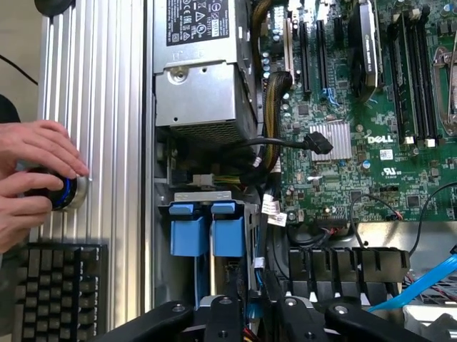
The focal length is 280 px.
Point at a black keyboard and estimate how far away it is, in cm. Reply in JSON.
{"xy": [62, 277], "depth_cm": 36.5}
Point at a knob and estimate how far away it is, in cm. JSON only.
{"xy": [70, 196], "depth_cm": 39.0}
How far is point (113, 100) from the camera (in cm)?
42.5
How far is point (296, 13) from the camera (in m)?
0.355
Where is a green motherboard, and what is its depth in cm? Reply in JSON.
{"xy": [378, 164], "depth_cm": 31.8}
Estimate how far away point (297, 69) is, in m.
0.345
